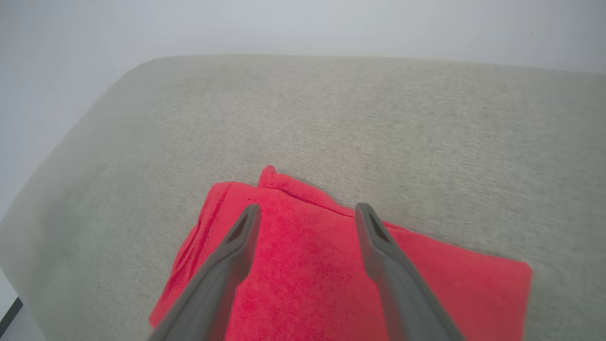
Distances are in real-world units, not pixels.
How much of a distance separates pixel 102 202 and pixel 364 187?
0.339m

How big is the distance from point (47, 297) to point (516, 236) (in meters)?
0.503

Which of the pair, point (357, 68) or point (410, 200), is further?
point (357, 68)

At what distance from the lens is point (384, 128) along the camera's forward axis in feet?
0.787

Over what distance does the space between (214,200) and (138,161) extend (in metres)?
0.208

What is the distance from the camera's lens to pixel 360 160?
0.225 m

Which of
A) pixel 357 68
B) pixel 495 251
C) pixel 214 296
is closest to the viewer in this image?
pixel 214 296

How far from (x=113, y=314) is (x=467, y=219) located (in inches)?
13.36

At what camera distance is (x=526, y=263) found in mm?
151

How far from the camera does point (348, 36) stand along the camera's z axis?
1.522 ft

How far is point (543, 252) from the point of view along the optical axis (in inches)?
5.99

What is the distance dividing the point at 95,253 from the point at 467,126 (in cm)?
43.2

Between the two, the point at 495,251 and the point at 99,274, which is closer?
the point at 495,251

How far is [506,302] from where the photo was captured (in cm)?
13.3

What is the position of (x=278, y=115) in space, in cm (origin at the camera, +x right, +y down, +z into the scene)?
(-3.0, -6.6, 29.1)

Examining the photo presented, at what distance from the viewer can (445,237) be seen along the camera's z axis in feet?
0.566

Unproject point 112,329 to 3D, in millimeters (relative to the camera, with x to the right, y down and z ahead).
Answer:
(-188, 161, 221)

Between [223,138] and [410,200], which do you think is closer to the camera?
[410,200]

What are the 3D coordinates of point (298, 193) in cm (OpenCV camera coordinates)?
(-0.3, 2.2, 20.2)

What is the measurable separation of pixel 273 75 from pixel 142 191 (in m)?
0.239

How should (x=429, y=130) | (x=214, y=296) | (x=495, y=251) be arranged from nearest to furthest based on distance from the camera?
(x=214, y=296)
(x=495, y=251)
(x=429, y=130)

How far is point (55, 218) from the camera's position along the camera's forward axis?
1.093ft

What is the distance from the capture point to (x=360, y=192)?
0.680 feet
